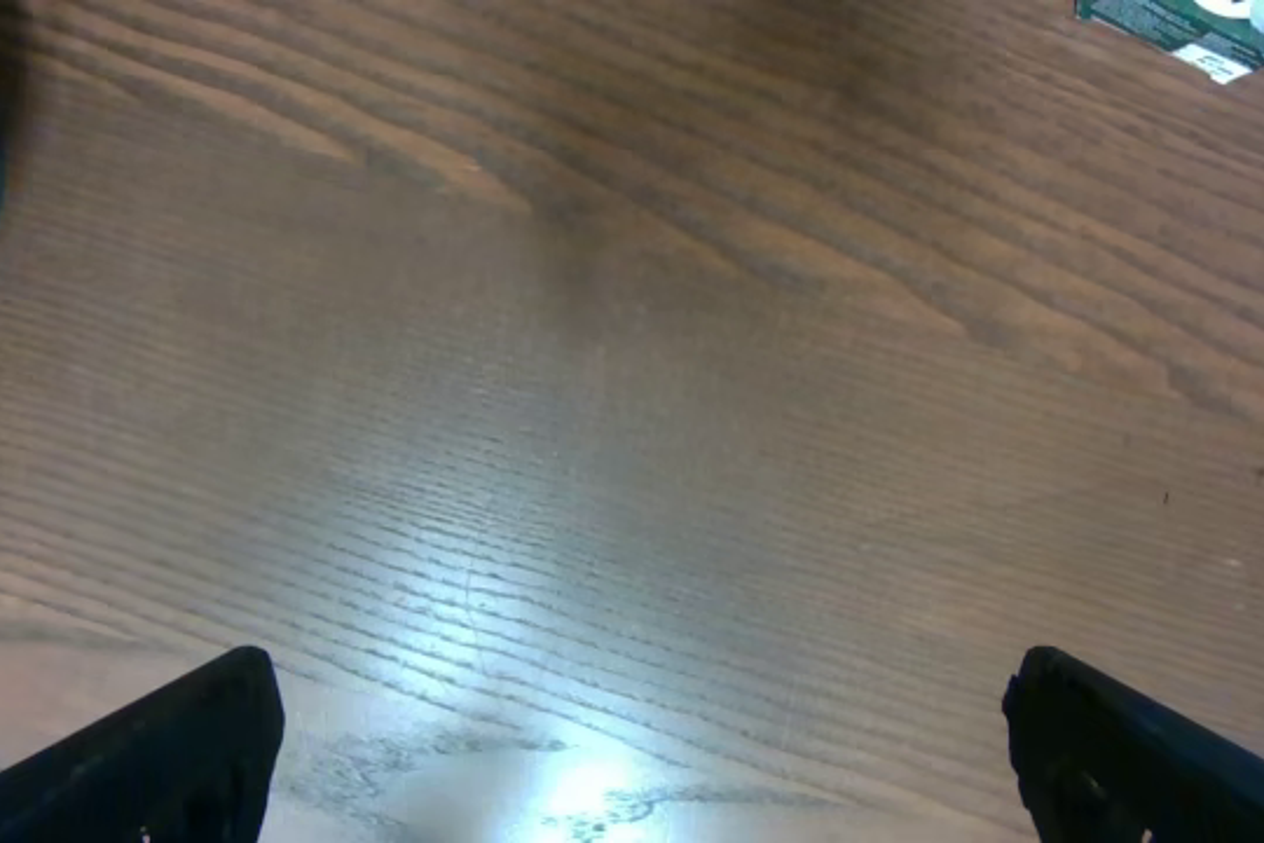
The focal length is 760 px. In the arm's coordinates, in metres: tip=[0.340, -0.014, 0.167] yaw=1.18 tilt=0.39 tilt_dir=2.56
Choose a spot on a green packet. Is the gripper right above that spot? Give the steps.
Green packet: pixel (1227, 36)
Going straight down, the gripper lands at: (592, 484)
Offset right in the picture ~ 0.206 m
Offset up in the picture ~ 0.153 m
Picture right, in the arm's axes = (cos(yaw), sin(yaw)) = (cos(1.18), sin(1.18)) = (0.381, 0.925)
Picture up, in the arm's axes = (-sin(yaw), cos(yaw)) = (-0.925, 0.381)
Move = offset right * picture right + offset up * picture up = 0.206 * (0.381, 0.925) + 0.153 * (-0.925, 0.381) = (-0.063, 0.249) m
Target = tip + move = (0.340, -0.014) + (-0.063, 0.249) = (0.277, 0.235) m
Distance to move = sqrt((-0.063)**2 + 0.249**2) = 0.257 m
Lined up (within 0.02 m)? 0.257 >= 0.02, so no
